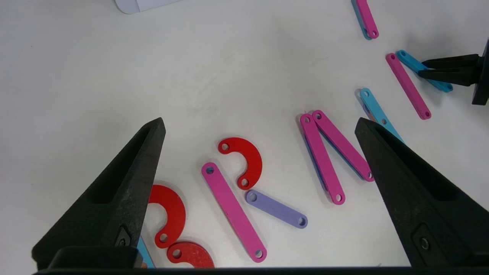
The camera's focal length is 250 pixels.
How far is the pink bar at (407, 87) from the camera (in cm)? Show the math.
Physical span: about 12.6 cm
Opposite edges: (388, 54), (427, 119)
Span in pixels = sqrt((427 - 388)^2 + (119 - 54)^2) = 76 px
Depth = focal length * physical span / span in pixels = 250 * 12.6 / 76 = 41.4 cm
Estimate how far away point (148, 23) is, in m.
0.332
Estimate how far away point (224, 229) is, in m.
0.289
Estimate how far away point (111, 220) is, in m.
0.069
